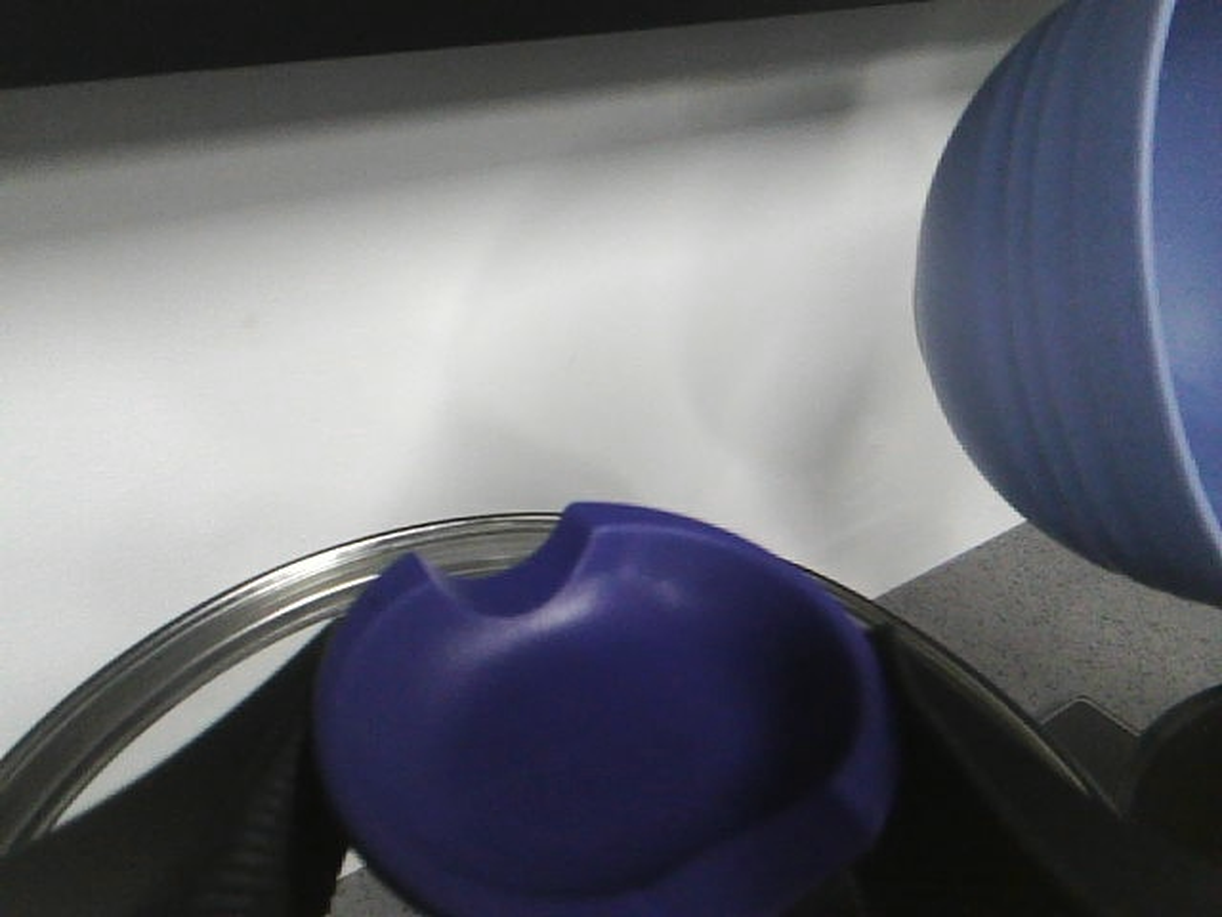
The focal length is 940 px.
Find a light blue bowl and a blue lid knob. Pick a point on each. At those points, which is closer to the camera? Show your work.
Light blue bowl: at (1072, 268), depth ~ 18.1 cm
Blue lid knob: at (625, 725), depth ~ 9.3 cm
Comparison: 9.3 < 18.1
Closer to the camera: blue lid knob
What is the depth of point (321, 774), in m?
0.084
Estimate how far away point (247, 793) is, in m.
0.070
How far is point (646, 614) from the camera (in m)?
0.101
